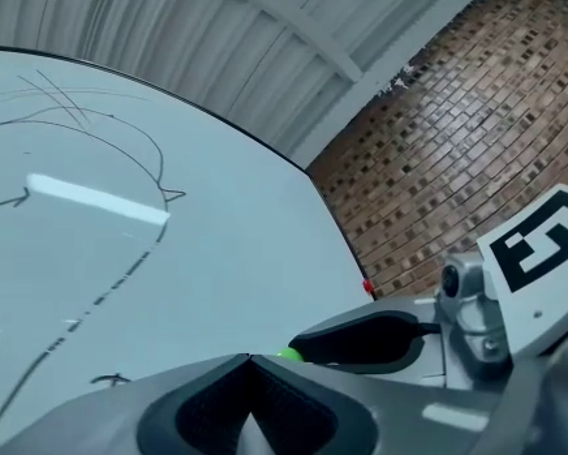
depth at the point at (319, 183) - 1405 millimetres
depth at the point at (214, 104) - 1306 millimetres
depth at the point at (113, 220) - 102 millimetres
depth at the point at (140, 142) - 167 millimetres
